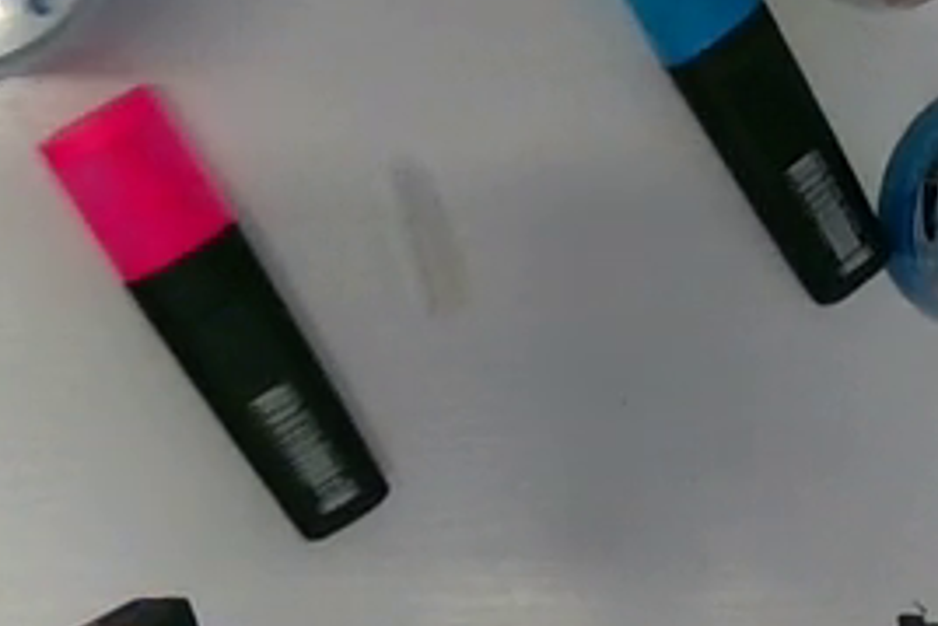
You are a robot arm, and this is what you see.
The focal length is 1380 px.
Set the gripper width for the pink highlighter located at 134,176: how wide is it? Tell me briefly. Answer: Looks like 25 mm.
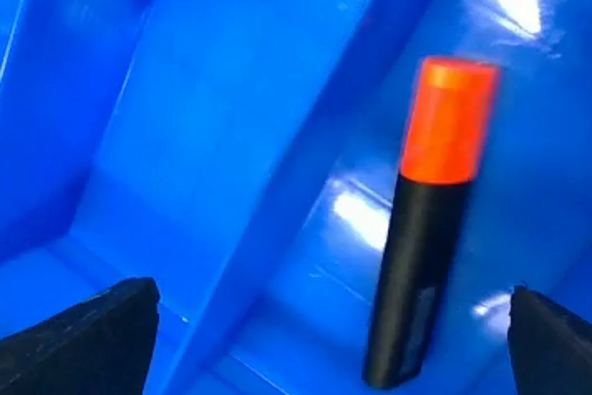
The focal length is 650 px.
Set the gripper width for the orange-capped highlighter: how wide is it? Tell me briefly. Answer: Looks like 21 mm.
